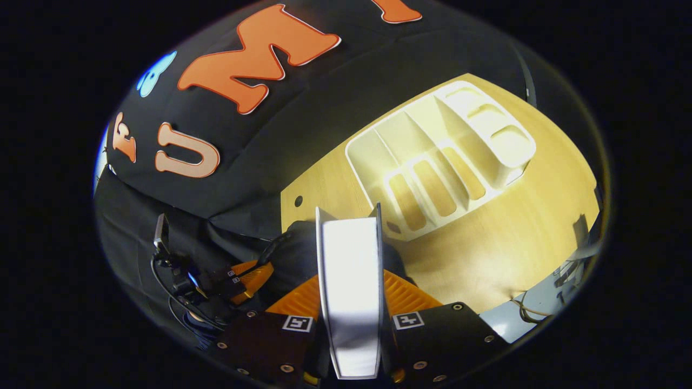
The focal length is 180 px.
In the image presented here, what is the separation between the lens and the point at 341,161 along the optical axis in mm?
644

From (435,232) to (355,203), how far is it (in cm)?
26.6

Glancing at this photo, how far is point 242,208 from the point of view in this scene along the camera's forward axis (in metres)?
0.85

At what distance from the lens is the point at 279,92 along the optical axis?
0.36m

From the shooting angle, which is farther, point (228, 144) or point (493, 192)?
point (228, 144)

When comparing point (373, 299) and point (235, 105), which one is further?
point (235, 105)

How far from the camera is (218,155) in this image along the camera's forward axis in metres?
0.47

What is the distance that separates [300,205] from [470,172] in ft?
2.07

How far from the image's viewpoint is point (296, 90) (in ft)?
1.22

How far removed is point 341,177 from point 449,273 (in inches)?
19.17

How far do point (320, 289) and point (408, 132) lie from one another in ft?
1.26

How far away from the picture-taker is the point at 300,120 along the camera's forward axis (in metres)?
0.48

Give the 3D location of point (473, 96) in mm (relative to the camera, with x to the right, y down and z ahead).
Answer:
(252, -230, 213)

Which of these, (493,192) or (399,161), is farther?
(399,161)

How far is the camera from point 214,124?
35.4 centimetres

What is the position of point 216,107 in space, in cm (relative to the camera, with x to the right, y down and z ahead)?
(-35.5, -28.5, 30.8)

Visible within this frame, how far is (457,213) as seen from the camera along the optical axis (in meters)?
0.33

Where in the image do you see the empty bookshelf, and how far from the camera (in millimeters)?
[432, 156], 410 millimeters
